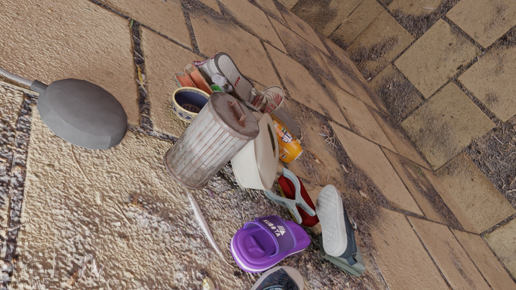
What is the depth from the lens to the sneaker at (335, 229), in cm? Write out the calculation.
Edges: (334, 186), (350, 264)
True size across the line of sight ≈ 21.8 cm
Apparent size = √((350 − 334)² + (264 − 186)²) = 80 px
Focal length ≈ 370 px
Distance from the camera = focal length × true size ÷ apparent size = 370 × 21.8 ÷ 80 = 100.8 cm
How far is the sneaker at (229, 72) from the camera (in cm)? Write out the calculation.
Edges: (211, 57), (250, 103)
True size across the line of sight ≈ 19.9 cm
Apparent size = √((250 − 211)² + (103 − 57)²) = 60 px
Distance from the camera = focal length × true size ÷ apparent size = 370 × 19.9 ÷ 60 = 122.7 cm
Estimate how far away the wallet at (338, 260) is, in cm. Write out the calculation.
Edges: (319, 249), (364, 264)
True size across the line of sight ≈ 13.3 cm
Apparent size = √((364 − 319)² + (264 − 249)²) = 47 px
Distance from the camera = focal length × true size ÷ apparent size = 370 × 13.3 ÷ 47 = 104.7 cm
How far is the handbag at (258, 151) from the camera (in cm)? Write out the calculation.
Edges: (259, 112), (248, 188)
True size across the line of sight ≈ 20.4 cm
Apparent size = √((259 − 248)² + (188 − 112)²) = 77 px
Distance from the camera = focal length × true size ÷ apparent size = 370 × 20.4 ÷ 77 = 98.0 cm
